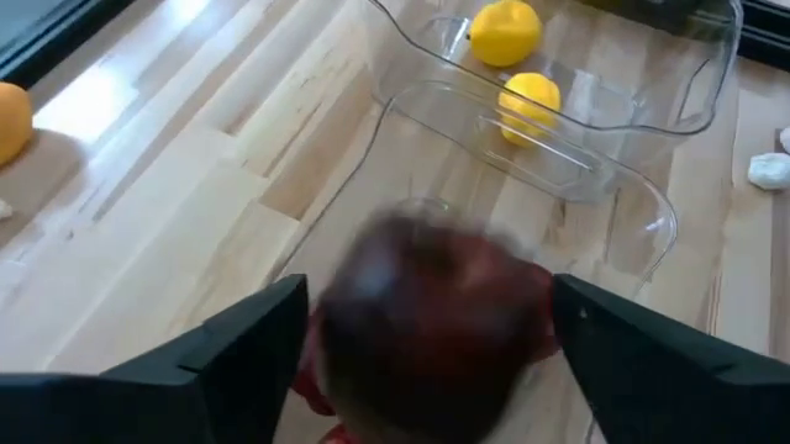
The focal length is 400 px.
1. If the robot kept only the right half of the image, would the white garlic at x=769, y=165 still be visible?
yes
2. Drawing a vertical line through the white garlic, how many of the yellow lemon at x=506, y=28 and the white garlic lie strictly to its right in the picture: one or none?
none
